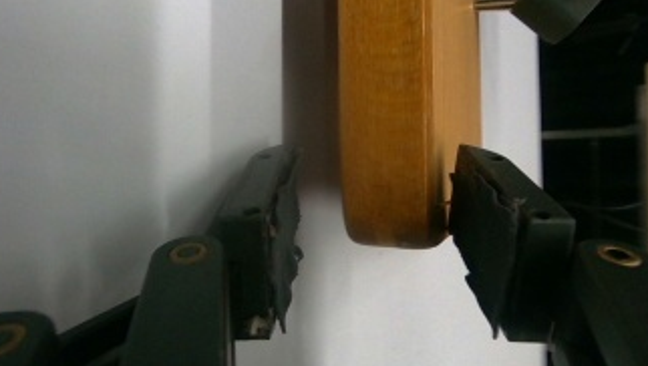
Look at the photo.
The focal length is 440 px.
Depth-wise, pixel column 479, row 356 or pixel column 105, row 304: which comes first? Reply in plain English.
Of the two, pixel column 479, row 356 and pixel column 105, row 304, the one nearest the camera is pixel column 105, row 304.
how far away is pixel column 264, row 350 from the camera in this shot
Report lengths in inches. Reply in plain English.
The scene depth at pixel column 264, row 350 is 4.5 inches.
What's the distance from my viewpoint to pixel column 107, row 304? Report lengths in inches. Reply in plain English.
Measured from the camera, pixel column 107, row 304 is 3.2 inches away.
Can you tell how far pixel column 359, row 169 is from the camera? Report lengths in inches. Reply in plain English.
From the lens, pixel column 359, row 169 is about 3.2 inches away.
Distance of pixel column 87, row 71 relative to pixel column 359, row 169? Report lengths in inches. Reply in plain English.
As the crow flies, pixel column 359, row 169 to pixel column 87, row 71 is 2.0 inches.
Find the distance between pixel column 105, row 304 and pixel column 479, row 356. Report lengths in inches. Reply in plain English.
Measured point to point, pixel column 105, row 304 and pixel column 479, row 356 are 9.4 inches apart.
Quick one: depth of pixel column 87, row 71? Report lengths in inches. Reply in plain English.
Looking through the camera, pixel column 87, row 71 is about 3.0 inches away.
